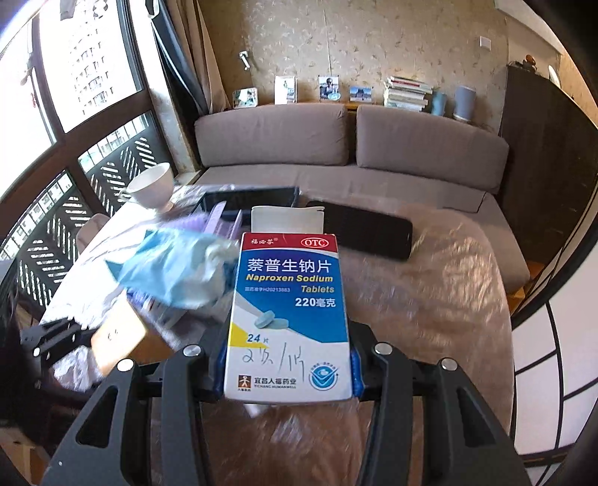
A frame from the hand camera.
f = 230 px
How much distance separates the camera from the Naproxen tablet carton seen at 290,318? Answer: 79 millimetres
Between the surface at 130,274 and the Naproxen tablet carton seen at 290,318, what's the distance? Answer: 168 millimetres
Which one is less deep in the scene, the surface at 290,267 or the surface at 193,242? Answer: the surface at 290,267
Say the depth of the surface at 130,274. Answer: 169 millimetres
The surface at 100,222 is how far from the camera? Answer: 896 millimetres
From the camera, how far is the surface at 304,114? Answer: 1030 millimetres
